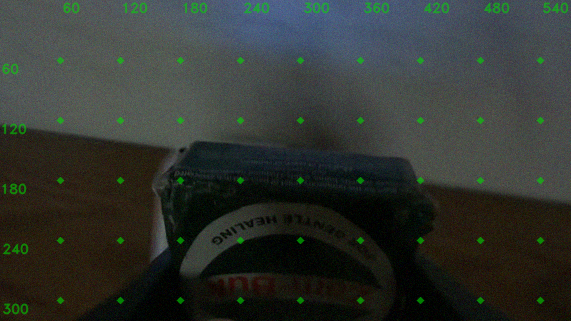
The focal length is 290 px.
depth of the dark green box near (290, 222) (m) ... 0.064
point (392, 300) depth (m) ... 0.070
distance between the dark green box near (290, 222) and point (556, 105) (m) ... 0.181
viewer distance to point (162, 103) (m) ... 0.186
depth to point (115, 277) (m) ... 0.203
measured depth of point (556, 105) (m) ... 0.157
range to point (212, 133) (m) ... 0.207
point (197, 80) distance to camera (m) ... 0.167
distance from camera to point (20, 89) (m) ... 0.189
